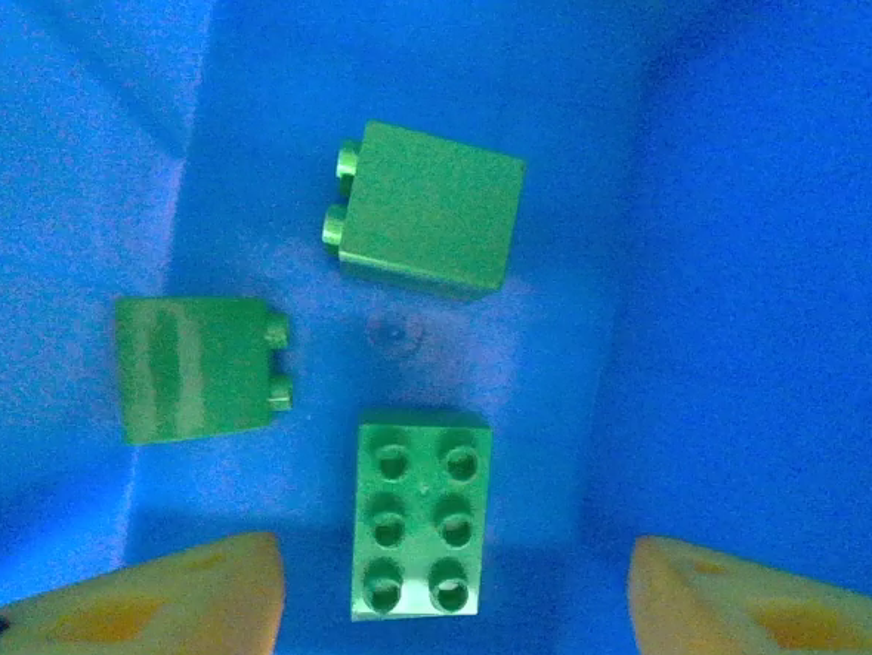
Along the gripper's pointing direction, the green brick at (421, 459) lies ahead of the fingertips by 4 centimeters.
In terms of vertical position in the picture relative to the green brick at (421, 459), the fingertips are further down.
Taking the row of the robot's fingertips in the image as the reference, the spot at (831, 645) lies below it.
